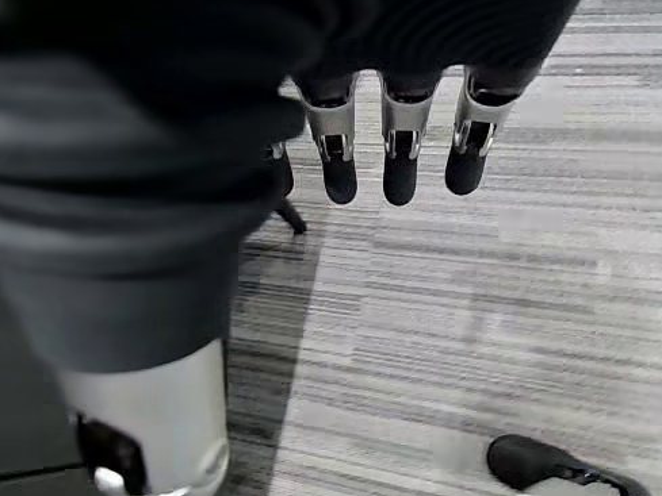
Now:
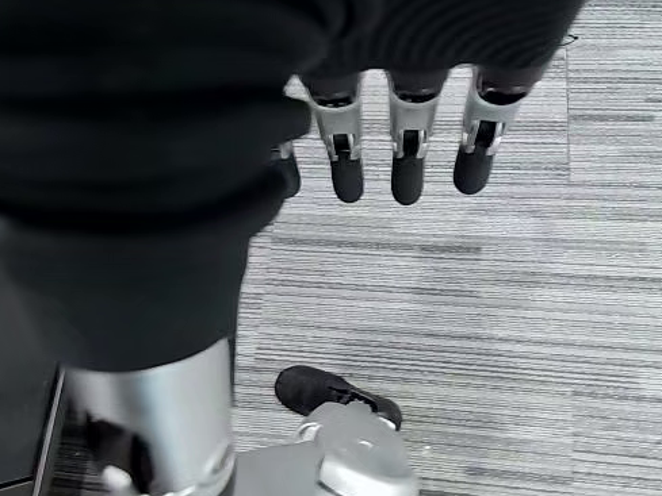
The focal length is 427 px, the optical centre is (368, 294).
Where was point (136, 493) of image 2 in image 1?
on the gripper
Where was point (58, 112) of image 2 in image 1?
on the gripper
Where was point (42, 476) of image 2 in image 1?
hidden
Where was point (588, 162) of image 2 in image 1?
out of view
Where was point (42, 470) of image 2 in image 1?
hidden
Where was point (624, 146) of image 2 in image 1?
out of view
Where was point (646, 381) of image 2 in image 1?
out of view
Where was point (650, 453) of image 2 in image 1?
out of view
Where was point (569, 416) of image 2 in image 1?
out of view
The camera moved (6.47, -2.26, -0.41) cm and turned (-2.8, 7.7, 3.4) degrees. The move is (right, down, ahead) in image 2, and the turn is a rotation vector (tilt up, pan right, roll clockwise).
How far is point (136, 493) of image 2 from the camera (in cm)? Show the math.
Same point in image 1: it moves with the camera, so can't triangulate
Estimated depth ≈ 9.0 cm
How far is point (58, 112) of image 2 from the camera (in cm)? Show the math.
Same point in image 1: it moves with the camera, so can't triangulate
Estimated depth ≈ 4.3 cm
